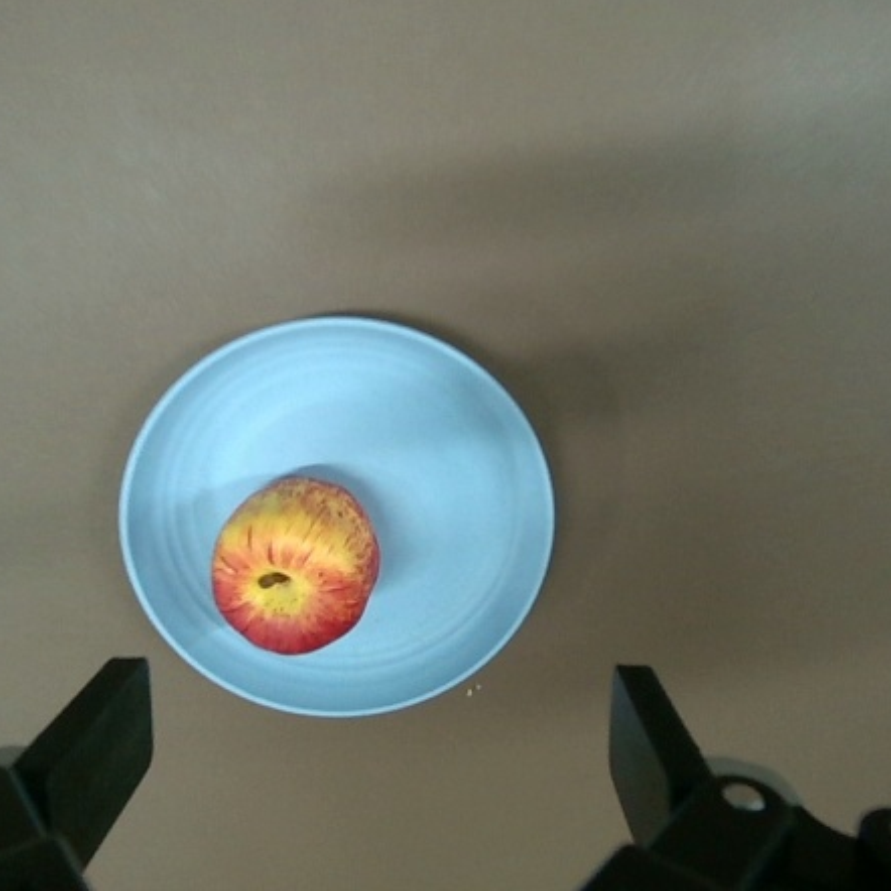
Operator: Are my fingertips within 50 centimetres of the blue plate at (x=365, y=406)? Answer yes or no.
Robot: Yes.
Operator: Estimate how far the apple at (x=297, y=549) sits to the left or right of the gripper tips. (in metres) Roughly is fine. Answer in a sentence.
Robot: The arm's lateral step to align the jaws with the apple at (x=297, y=549) is 0.04 metres left.
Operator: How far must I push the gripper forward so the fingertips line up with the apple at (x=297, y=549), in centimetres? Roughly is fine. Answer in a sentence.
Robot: The fingertips would draw level with the apple at (x=297, y=549) after a forward move of 16 centimetres.
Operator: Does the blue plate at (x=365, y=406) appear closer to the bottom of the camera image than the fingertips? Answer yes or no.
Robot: No.
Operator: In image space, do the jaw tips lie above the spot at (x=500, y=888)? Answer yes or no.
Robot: Yes.
